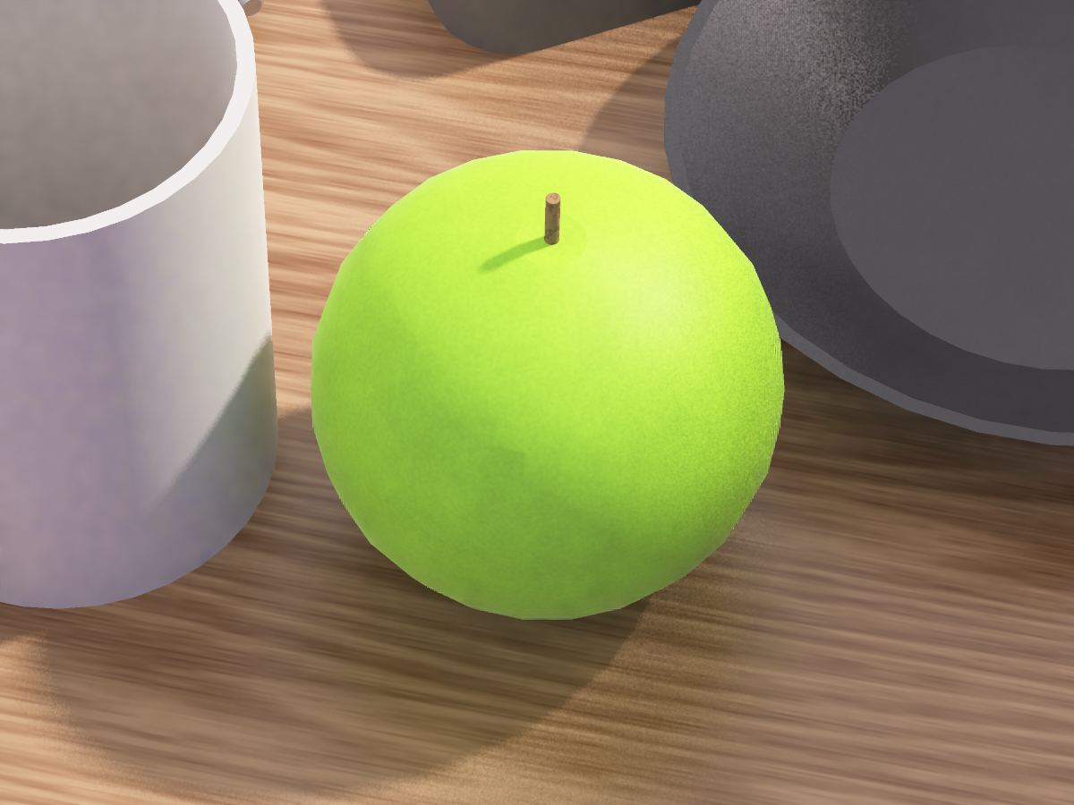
measured depth of point column 1048, row 278 ... 0.674 m
point column 382, row 381 to point column 236, row 335 straight line ... 0.033 m
distance camera to point column 215, row 756 ... 0.606 m
